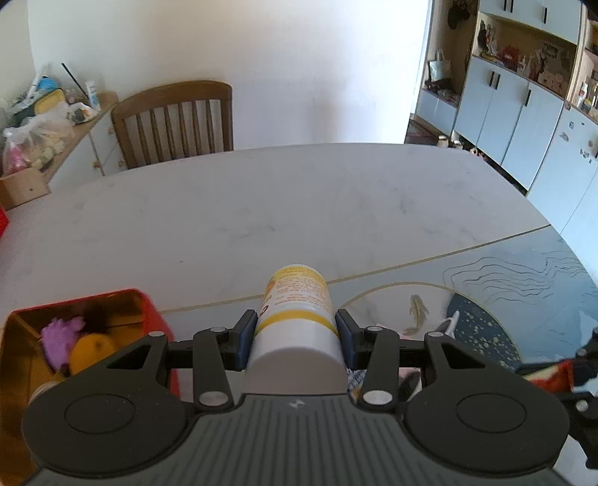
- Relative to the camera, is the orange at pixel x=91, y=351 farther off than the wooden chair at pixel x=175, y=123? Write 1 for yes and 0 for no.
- 0
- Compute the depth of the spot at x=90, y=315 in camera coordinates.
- Around 7.9 inches.
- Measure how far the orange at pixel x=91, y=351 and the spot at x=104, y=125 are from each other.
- Around 33.6 inches.
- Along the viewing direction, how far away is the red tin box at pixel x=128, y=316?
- Around 8.5 inches.
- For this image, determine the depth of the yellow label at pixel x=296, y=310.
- Around 4.8 inches.
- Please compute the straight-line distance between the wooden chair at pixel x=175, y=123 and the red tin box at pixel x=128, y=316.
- Around 35.9 inches.
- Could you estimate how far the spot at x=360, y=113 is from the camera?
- Around 44.1 inches.
